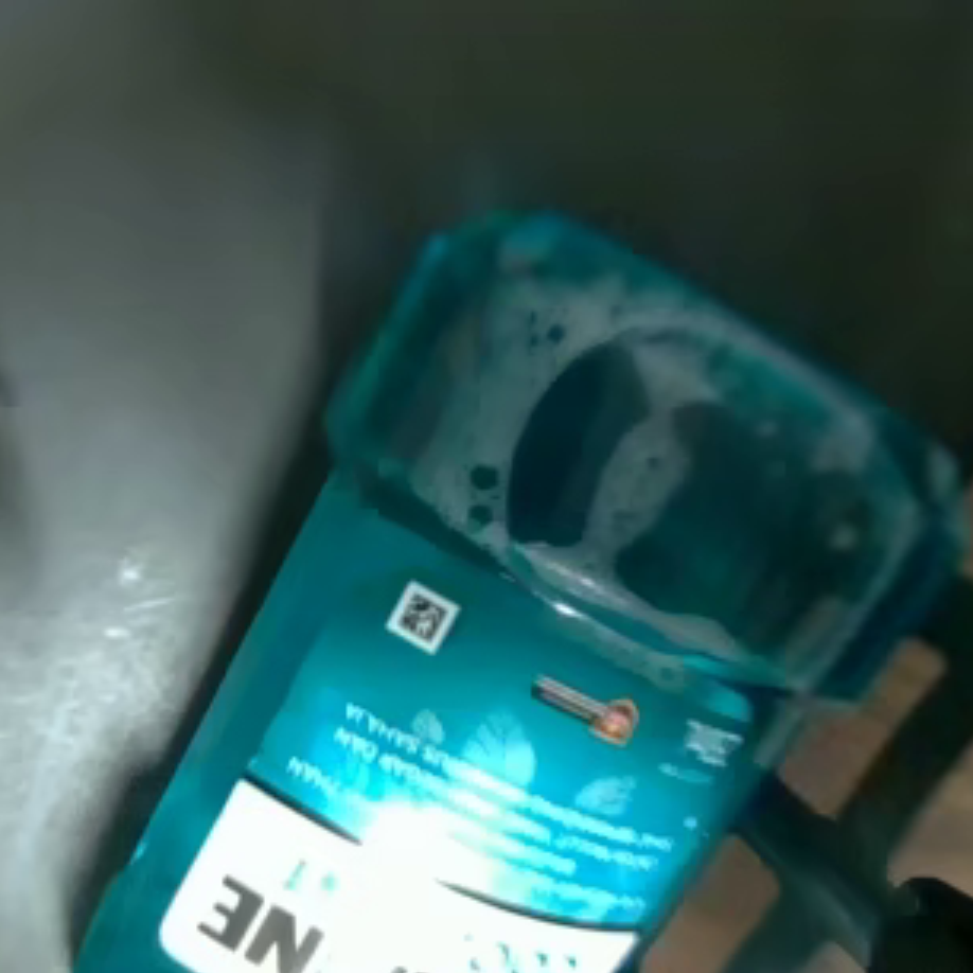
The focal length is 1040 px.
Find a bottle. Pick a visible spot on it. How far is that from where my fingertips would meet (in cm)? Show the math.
Where the fingertips would meet: pixel (375, 939), depth ≈ 9.5 cm
Bottle: pixel (621, 558), depth ≈ 10.8 cm
Ahead = object depth − fingertip depth = 10.8 − 9.5 = 1.3 cm
Right of the fingertips ≈ 2.5 cm
Down from the fingertips ≈ -3.5 cm
Distance = √(ahead² + right² + down²) = √(1.3² + 2.5² + (-3.5)²) = 4.5 cm
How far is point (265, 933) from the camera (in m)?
0.118
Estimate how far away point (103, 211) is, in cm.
12.3
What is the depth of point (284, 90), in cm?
12.2
